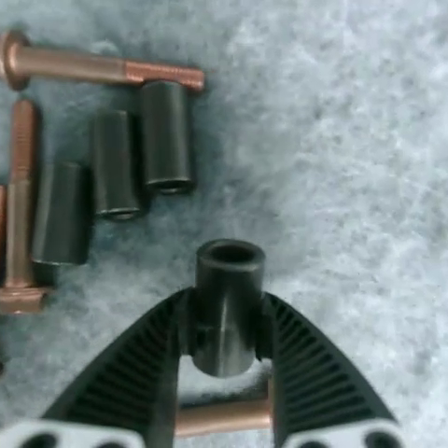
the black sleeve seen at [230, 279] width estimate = 2.0 cm.
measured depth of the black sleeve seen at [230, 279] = 11.0 cm.
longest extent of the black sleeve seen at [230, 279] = 3.8 cm.
